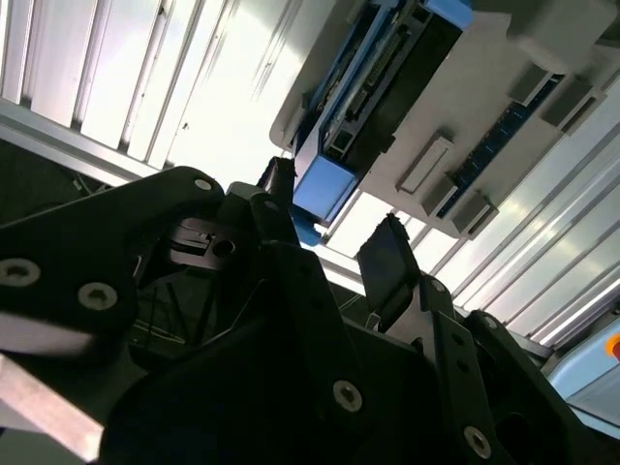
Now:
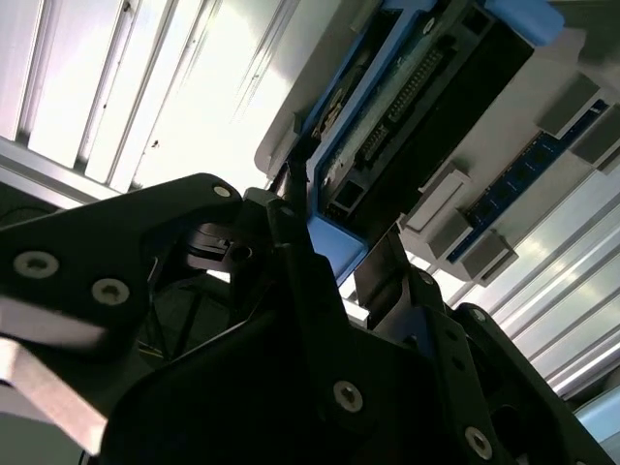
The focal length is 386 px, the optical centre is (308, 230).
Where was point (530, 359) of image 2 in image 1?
[519, 312]
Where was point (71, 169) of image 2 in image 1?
[115, 149]
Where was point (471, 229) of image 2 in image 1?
[456, 188]
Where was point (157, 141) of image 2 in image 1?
[186, 124]
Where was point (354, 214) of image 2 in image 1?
[347, 154]
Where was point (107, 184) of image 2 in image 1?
[145, 162]
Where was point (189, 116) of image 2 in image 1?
[213, 101]
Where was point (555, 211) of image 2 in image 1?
[532, 173]
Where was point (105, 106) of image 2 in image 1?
[143, 95]
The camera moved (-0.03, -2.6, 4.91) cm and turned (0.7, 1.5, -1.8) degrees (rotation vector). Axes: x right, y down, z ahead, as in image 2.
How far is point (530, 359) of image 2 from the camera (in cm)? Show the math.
Match in image 1: (519, 312)
Lens distortion: small
Corrected for the turn = (519, 312) rotated by (-0.7, -1.5, 1.8) degrees = (504, 322)
Parallax in y = 322 - 359 = -37 px
Pixels from centre = 322 - 230 = 92 px
Depth = (focal length * move down - pixels from centre * move ahead) / parallax = (386 * (-2.6) - 92 * 4.91) / (-37) = (-1003.6 - 451.72) / (-37) = -1455.32 / (-37) = 39.3 cm
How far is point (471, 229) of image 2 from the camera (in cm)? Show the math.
Match in image 1: (456, 188)
Lens distortion: small
Corrected for the turn = (456, 188) rotated by (-0.7, -1.5, 1.8) degrees = (446, 198)
Parallax in y = 198 - 229 = -31 px
Pixels from centre = 198 - 230 = -32 px
Depth = (focal length * move down - pixels from centre * move ahead) / parallax = (386 * (-2.6) - (-32) * 4.91) / (-31) = (-1003.6 - (-157.12)) / (-31) = -846.48 / (-31) = 27.3 cm
